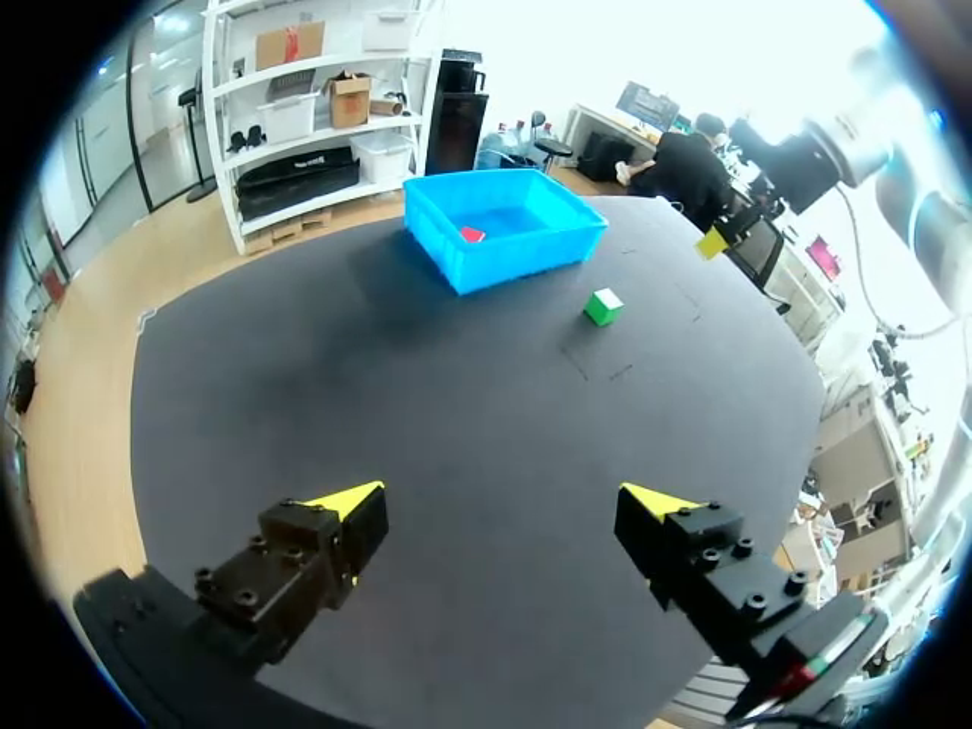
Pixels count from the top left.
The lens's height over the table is 25 centimeters.
